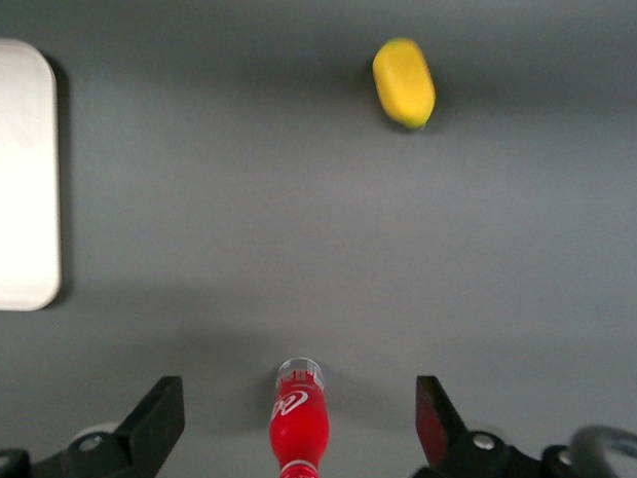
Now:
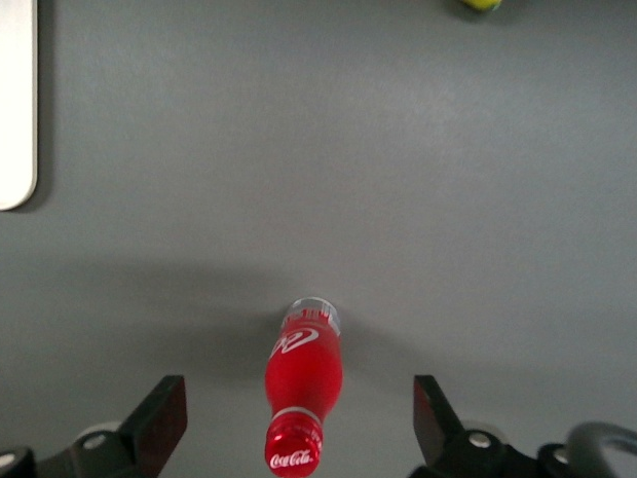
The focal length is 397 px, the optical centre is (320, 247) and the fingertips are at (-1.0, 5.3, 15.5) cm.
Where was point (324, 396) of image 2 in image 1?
[316, 447]
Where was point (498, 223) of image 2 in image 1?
[441, 284]
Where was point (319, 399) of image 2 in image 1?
[313, 450]
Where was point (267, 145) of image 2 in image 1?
[252, 237]
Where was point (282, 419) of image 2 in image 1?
[288, 471]
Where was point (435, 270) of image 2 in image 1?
[395, 326]
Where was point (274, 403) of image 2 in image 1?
[280, 458]
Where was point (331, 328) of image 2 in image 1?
[316, 385]
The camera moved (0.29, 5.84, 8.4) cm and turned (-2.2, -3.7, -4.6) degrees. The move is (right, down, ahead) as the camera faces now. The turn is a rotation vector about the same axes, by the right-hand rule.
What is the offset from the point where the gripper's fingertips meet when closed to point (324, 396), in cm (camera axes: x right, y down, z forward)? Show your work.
Match in image 1: (316, 447)
Lens distortion: small, but the shift is too small to rely on once the turn is undone
Depth by eye ≈ 23.0 cm
Right of the camera = (x − centre x) × depth / focal length = (324 − 320) × 23.0 / 397 = 0.2 cm
Down from the camera = (y − centre y) × depth / focal length = (396 − 247) × 23.0 / 397 = 8.6 cm
Offset = (right, down, depth) − fingertips = (0.2, 8.6, 23.0) − (-1.0, 5.3, 15.5) = (1.2, 3.3, 7.5) cm
If I closed now, would that point be between the fingertips? no
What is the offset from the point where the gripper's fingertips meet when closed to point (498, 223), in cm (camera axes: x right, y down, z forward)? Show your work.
Match in image 1: (441, 284)
Lens distortion: small
Without the rotation = (441, 284) rotated by (2.2, 3.7, 4.6) degrees = (466, 280)
Shift in y = 280 − 223 = 57 px
Pixels from centre = 280 − 247 = 33 px
Depth = (focal length × move down − pixels from centre × move ahead) / shift = (397 × 5.84 − 33 × 8.4) / 57 = (2318.48 − 277.2) / 57 = 2041.28 / 57 = 35.8 cm
Right of the camera ≈ 16.2 cm
Down from the camera ≈ -2.1 cm
Offset = (right, down, depth) − fingertips = (16.2, -2.1, 35.8) − (-1.0, 5.3, 15.5) = (17.2, -7.4, 20.3) cm
If I closed now, would that point be between the fingertips? no
